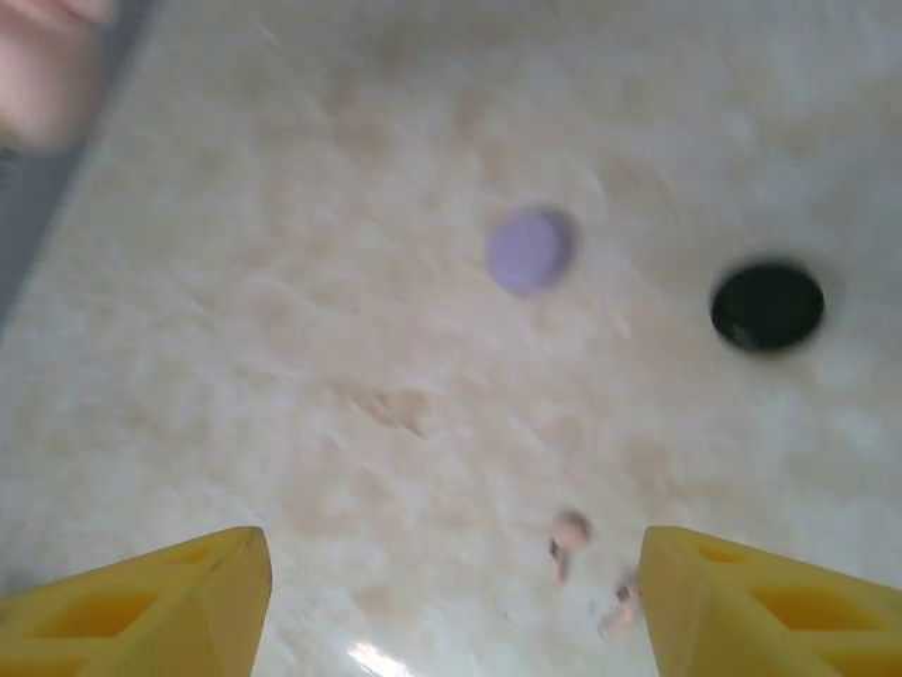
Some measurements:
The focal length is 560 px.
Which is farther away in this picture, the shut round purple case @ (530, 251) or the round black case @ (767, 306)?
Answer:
I think the shut round purple case.
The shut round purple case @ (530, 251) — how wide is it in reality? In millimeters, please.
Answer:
It measures about 57mm.
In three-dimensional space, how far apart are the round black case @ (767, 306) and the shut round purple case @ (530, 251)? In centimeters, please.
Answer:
They're about 12.7cm apart.
